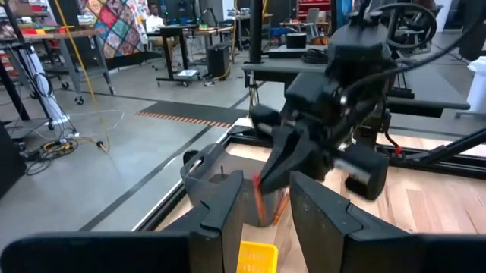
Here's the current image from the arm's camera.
What's the distance between the gripper's fingertips and the yellow bin @ 259,254? (in centimeters)

Close to 28.4 centimeters.

